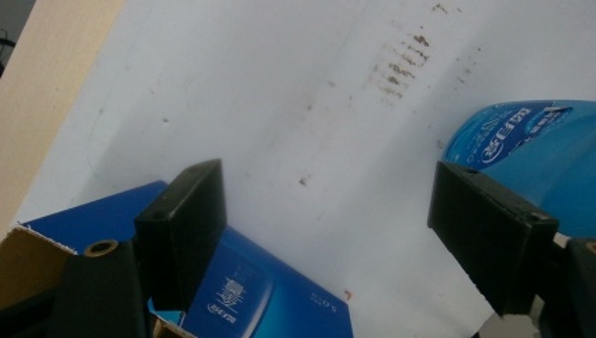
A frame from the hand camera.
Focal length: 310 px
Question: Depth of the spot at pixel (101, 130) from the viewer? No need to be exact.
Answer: Somewhere near 32 cm.

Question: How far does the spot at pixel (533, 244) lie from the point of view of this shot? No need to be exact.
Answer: Approximately 7 cm.

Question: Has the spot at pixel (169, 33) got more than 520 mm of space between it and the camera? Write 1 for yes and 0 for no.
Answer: 0

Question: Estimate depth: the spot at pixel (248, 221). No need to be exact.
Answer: 33 cm, roughly.

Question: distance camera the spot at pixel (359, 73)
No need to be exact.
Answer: I'd estimate 30 cm.

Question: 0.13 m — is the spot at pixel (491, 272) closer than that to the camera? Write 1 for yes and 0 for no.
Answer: 1

